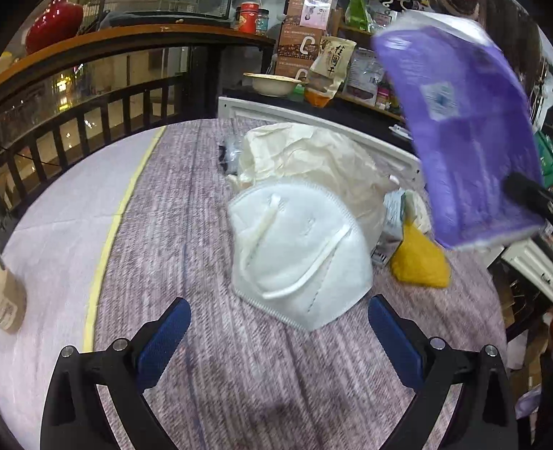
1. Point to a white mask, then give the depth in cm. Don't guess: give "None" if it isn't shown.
(300, 253), 14 centimetres
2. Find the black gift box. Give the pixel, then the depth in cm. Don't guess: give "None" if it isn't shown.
None
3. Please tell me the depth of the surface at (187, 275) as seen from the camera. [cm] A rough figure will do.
18 centimetres.
